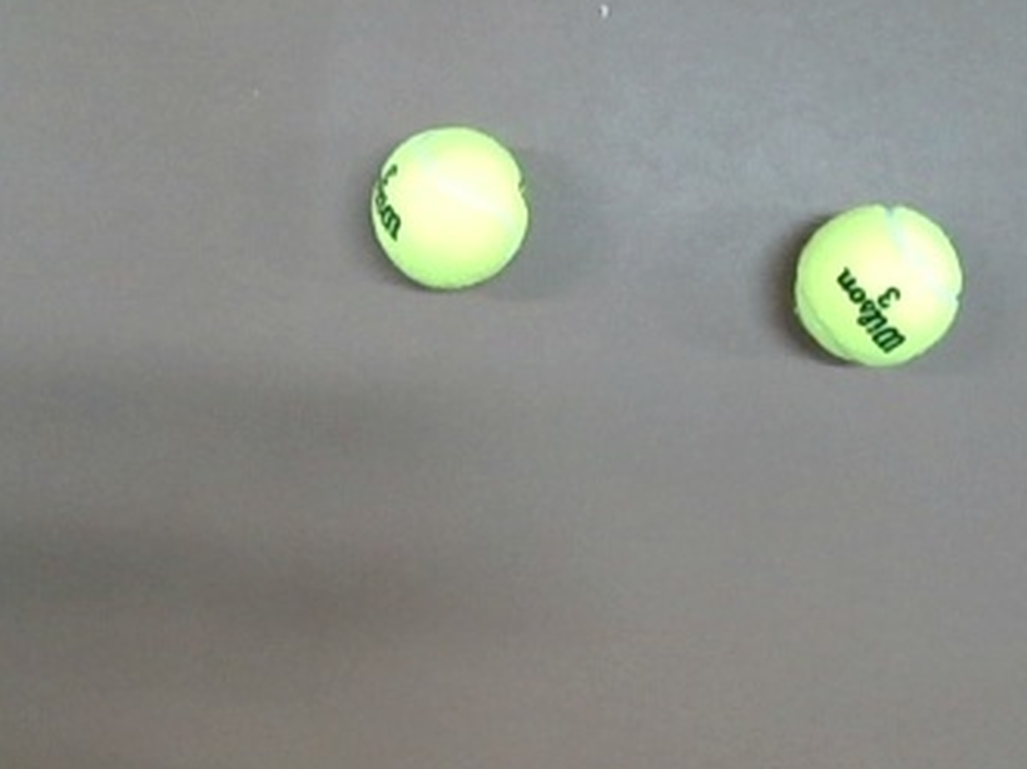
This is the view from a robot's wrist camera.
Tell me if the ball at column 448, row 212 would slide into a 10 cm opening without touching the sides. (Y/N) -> Y
